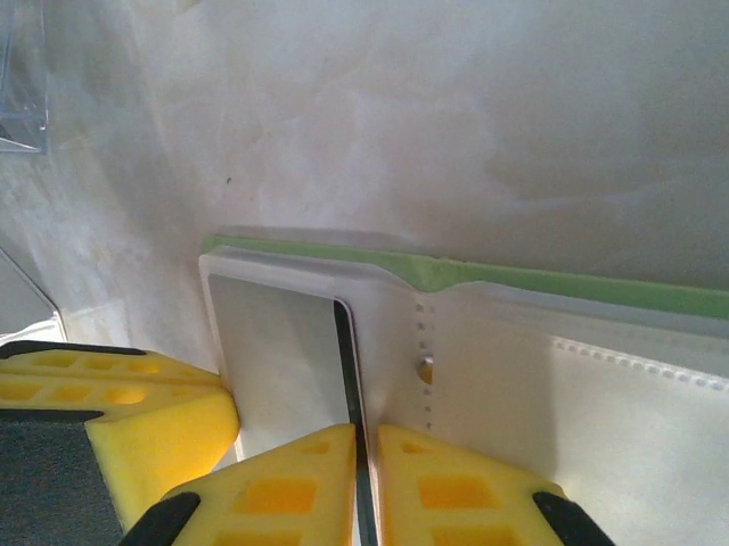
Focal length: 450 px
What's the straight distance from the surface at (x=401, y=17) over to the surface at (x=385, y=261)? Around 4.2 cm, point to point.
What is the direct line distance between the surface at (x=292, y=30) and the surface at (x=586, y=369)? Straight line: 8.0 cm.
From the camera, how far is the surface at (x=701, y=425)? Somewhere near 5.8 cm.
